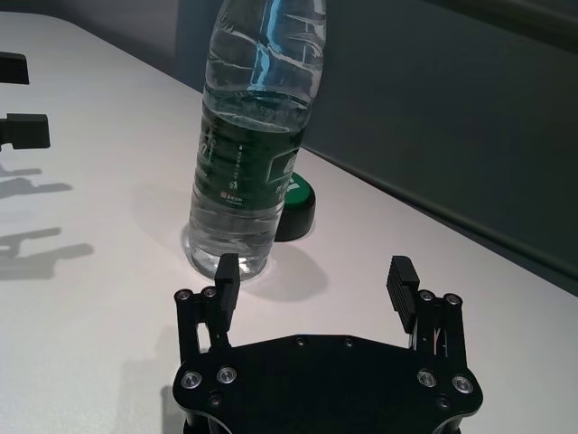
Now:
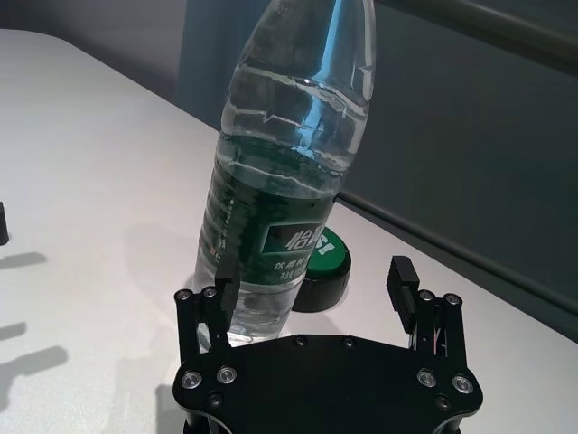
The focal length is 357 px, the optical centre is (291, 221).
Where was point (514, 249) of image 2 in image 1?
[494, 214]
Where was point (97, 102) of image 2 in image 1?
[101, 76]
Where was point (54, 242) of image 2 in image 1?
[72, 183]
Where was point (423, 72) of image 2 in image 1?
[405, 47]
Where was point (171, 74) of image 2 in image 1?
[168, 52]
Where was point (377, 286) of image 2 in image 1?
[343, 224]
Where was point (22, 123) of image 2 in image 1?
[38, 93]
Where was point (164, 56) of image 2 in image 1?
[161, 35]
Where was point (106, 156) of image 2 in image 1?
[111, 120]
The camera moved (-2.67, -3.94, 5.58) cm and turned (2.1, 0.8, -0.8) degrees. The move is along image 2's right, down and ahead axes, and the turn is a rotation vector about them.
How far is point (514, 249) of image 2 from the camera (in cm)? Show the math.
Same point in image 1: (494, 214)
Lens distortion: small
Without the rotation = (494, 214) rotated by (-2.1, -0.8, 0.8) degrees = (487, 230)
Disparity in x = 487 − 514 = -27 px
Pixels from centre = 487 − 291 = 196 px
Depth = (focal length × move right − pixels from centre × move ahead) / disparity = (357 × (-2.67) − 196 × 5.58) / (-27) = (-953.19 − 1093.68) / (-27) = -2046.87 / (-27) = 75.8 cm
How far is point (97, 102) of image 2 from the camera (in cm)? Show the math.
Same point in image 1: (101, 76)
Lens distortion: small
Without the rotation = (101, 76) rotated by (-2.1, -0.8, 0.8) degrees = (99, 87)
Disparity in y = 87 − 102 = -15 px
Pixels from centre = 87 − 221 = -134 px
Depth = (focal length × move down − pixels from centre × move ahead) / disparity = (357 × (-3.94) − (-134) × 5.58) / (-15) = (-1406.58 − (-747.72)) / (-15) = -658.86 / (-15) = 43.9 cm
